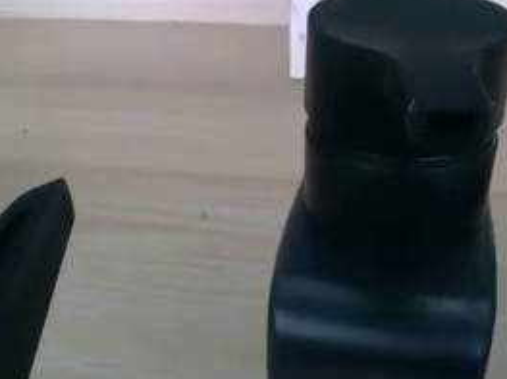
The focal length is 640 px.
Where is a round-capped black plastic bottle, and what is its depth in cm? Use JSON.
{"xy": [403, 72], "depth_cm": 8.1}
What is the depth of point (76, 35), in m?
0.49
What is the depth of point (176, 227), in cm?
28.2
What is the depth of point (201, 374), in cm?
21.6
